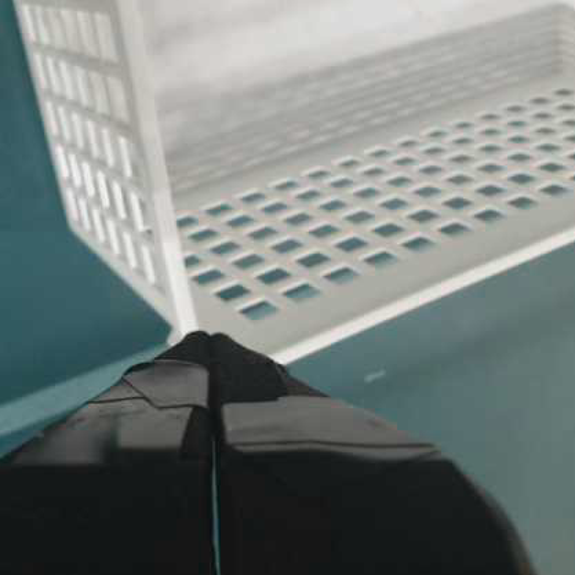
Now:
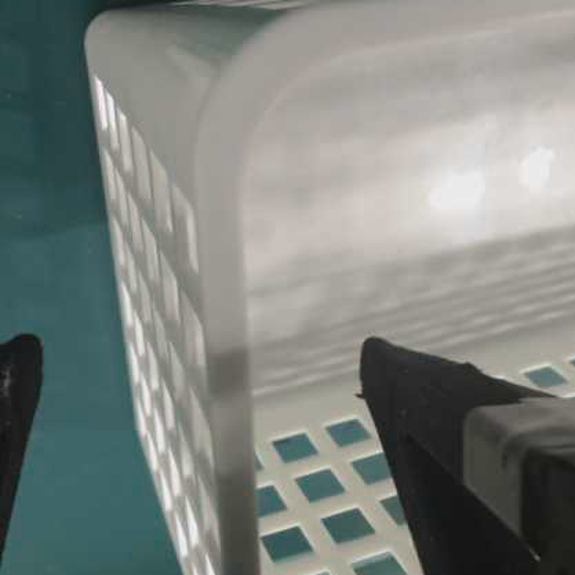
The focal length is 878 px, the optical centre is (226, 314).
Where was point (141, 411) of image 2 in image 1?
[72, 200]
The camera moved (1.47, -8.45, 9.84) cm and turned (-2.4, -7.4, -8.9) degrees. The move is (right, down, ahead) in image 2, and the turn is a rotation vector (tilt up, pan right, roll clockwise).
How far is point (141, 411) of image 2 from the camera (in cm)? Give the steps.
In image 1: (72, 200)
Lens distortion: small
With the camera's turn undone = (72, 200) rotated by (2.4, 7.4, 8.9) degrees = (208, 151)
Disparity in y = 151 - 411 = -260 px
Pixels from centre = 151 - 314 = -163 px
Depth = (focal length * move down - pixels from centre * move ahead) / disparity = (878 * (-8.45) - (-163) * 9.84) / (-260) = (-7419.1 - (-1603.92)) / (-260) = -5815.18 / (-260) = 22.4 cm
